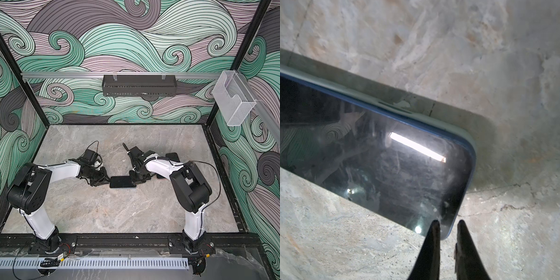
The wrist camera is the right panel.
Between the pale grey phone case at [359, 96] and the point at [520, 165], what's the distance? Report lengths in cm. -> 10 cm.
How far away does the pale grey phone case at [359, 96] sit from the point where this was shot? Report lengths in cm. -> 10 cm.
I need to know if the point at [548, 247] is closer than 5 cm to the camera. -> No.
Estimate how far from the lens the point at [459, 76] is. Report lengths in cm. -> 8 cm.
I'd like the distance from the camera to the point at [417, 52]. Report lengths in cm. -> 9 cm.
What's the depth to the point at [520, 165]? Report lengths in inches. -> 3 in.
